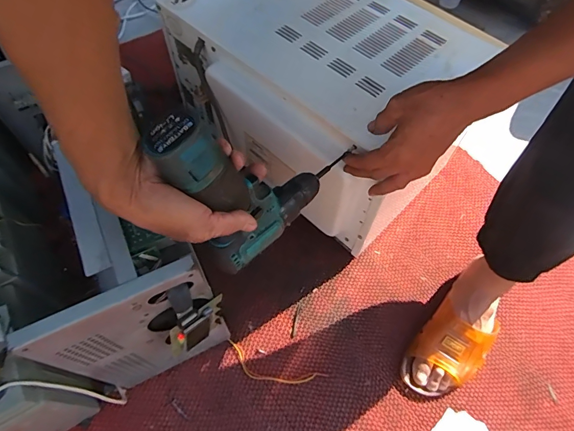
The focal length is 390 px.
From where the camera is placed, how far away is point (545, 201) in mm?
459

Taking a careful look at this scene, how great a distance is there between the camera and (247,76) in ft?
1.98

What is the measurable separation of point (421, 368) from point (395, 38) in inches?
21.11

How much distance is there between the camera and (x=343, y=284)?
0.73 metres

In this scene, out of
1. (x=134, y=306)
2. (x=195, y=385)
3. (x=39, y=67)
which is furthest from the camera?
(x=195, y=385)

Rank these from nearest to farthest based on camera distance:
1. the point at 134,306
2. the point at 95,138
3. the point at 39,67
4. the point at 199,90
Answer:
1. the point at 39,67
2. the point at 95,138
3. the point at 134,306
4. the point at 199,90

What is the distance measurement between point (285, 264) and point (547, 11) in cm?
92.2

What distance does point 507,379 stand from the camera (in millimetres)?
657

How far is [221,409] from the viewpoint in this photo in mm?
621

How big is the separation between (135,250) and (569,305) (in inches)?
30.21

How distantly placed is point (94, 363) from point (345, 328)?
403 mm

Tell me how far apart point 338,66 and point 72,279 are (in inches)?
23.44

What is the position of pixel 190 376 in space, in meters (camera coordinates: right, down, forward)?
(-0.159, 0.266, 0.640)

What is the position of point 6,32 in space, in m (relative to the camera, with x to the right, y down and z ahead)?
(-0.163, -0.106, 0.224)

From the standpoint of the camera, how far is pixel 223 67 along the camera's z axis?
2.045 feet

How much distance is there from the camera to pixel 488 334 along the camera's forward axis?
0.64 metres

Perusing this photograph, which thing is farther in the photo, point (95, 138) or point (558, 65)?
point (558, 65)

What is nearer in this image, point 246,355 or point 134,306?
point 134,306

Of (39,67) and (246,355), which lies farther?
(246,355)

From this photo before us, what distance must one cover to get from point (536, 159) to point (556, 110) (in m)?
0.06

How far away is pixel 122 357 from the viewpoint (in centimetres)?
49.3

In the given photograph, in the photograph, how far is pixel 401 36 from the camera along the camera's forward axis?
0.62m

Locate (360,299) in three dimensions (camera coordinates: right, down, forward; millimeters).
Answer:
(135, 155, 715)
